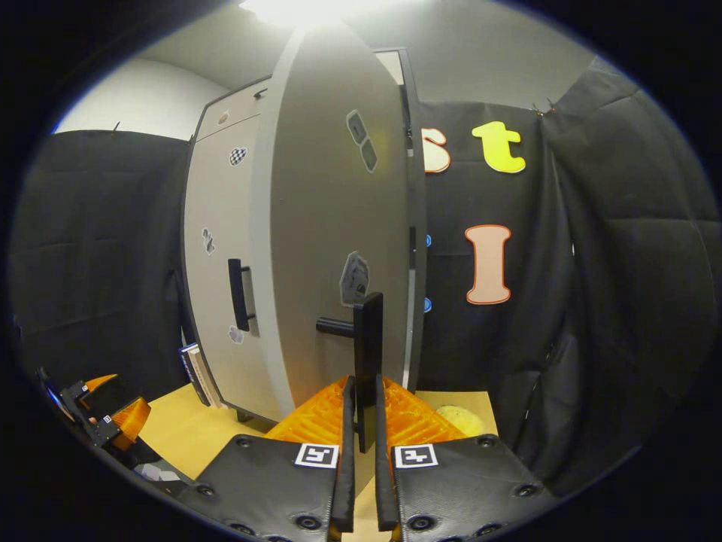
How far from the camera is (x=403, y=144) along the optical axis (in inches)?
11.48

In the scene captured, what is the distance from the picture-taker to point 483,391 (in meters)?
0.758

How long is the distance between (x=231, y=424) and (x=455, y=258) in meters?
0.975

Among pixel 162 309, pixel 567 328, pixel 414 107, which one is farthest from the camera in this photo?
pixel 162 309

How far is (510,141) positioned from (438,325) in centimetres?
88.4

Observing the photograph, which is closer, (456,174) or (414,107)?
(414,107)

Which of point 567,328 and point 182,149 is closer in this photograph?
point 567,328

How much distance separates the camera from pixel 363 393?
0.113 m

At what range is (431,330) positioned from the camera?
2.768 feet

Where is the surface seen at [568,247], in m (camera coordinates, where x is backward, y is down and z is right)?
(-0.620, -0.102, 0.734)

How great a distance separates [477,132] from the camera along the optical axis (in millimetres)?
730

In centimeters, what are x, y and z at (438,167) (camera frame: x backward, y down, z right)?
(-78.5, -43.5, 28.2)

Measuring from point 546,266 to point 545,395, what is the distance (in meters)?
0.571

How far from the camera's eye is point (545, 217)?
26.74 inches

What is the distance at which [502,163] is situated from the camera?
2.347ft

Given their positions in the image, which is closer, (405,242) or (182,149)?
(405,242)

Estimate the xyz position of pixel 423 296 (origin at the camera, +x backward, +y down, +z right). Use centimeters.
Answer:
(-33.3, 4.1, 8.8)

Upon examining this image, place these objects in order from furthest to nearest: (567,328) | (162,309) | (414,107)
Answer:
(162,309) > (567,328) > (414,107)

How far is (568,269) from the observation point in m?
0.625

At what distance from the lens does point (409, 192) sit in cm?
31.0

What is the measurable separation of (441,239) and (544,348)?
2.100ft

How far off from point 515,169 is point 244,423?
1.355 metres

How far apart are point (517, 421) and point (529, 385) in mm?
225
